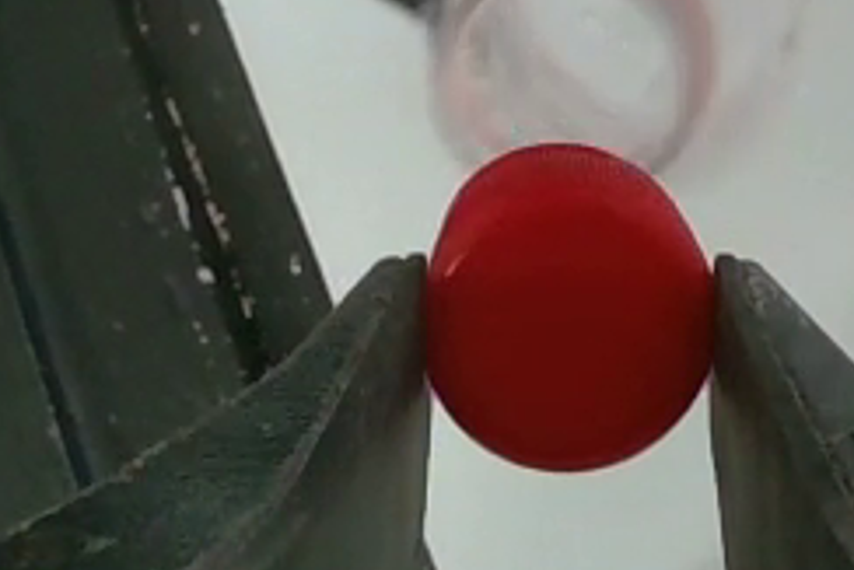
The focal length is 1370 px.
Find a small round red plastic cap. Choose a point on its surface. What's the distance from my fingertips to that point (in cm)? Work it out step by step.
Where the fingertips would meet: at (571, 282), depth ≈ 14.9 cm
Small round red plastic cap: at (572, 285), depth ≈ 13.2 cm
Forward = object depth − fingertip depth = 13.2 − 14.9 = -1.7 cm
Right of the fingertips ≈ 0.0 cm
Down from the fingertips ≈ -0.2 cm
Straight-line distance = √(forward² + right² + down²) = √((-1.7)² + 0.0² + (-0.2)²) = 1.7 cm
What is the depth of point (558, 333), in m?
0.133
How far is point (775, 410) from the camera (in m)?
0.100
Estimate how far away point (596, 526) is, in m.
0.413
